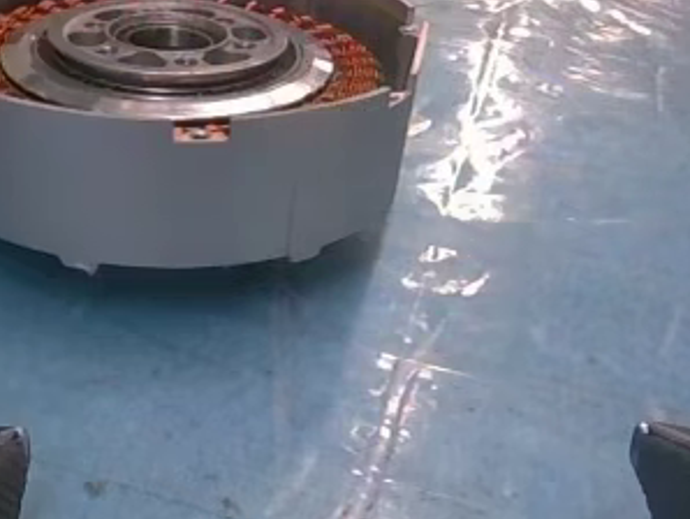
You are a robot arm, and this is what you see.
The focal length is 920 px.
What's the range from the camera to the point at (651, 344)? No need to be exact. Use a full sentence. Judging by eye, the point at (651, 344) is 15 cm from the camera.
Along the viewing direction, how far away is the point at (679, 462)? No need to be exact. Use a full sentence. The camera's distance to the point at (679, 462) comes out to 9 cm.
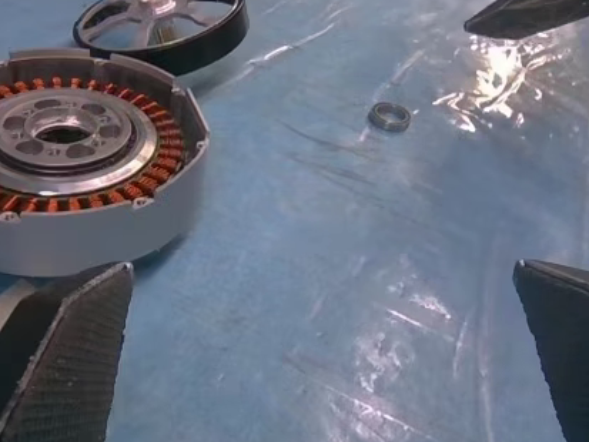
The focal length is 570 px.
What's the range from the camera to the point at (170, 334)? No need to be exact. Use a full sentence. Judging by eye, the point at (170, 334) is 16 cm from the camera.
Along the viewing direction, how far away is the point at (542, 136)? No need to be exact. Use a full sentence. The camera's distance to the point at (542, 136) comes out to 30 cm.
